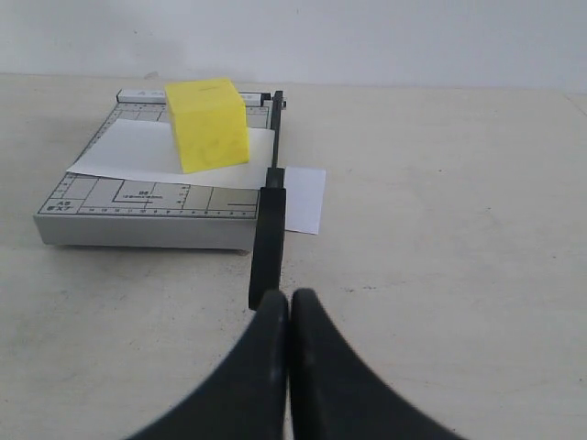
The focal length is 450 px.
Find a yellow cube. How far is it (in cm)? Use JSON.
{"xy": [208, 124], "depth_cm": 38.4}
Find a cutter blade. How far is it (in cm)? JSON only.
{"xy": [271, 196], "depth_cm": 32.7}
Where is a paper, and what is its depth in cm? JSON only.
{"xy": [129, 151], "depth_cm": 43.3}
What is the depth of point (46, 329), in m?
0.315
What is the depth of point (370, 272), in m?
0.361
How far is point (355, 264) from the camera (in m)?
0.368
